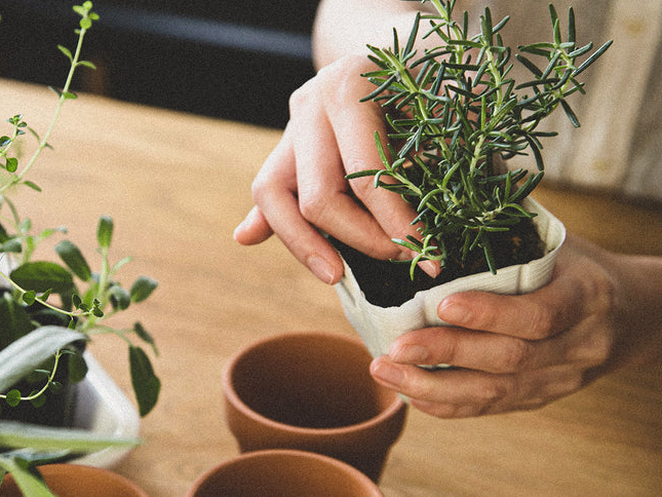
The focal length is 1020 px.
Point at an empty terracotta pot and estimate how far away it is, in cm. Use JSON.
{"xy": [312, 398], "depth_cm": 50.5}
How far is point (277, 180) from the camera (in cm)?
48.7
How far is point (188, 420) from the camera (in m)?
0.53
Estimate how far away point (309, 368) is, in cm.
49.9
